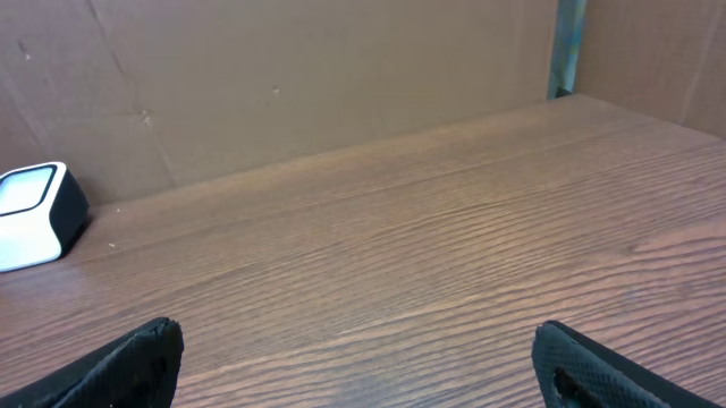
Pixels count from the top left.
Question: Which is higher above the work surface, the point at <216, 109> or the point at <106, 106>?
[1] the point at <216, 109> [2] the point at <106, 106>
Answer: 2

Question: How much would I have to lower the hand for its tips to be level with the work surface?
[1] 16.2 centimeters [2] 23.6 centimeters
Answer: 1

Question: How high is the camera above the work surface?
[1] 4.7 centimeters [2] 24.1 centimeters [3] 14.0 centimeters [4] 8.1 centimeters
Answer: 2

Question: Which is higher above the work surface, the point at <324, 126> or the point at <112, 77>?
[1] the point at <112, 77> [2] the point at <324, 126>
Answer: 1

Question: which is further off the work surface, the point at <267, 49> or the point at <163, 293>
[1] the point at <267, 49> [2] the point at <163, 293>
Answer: 1

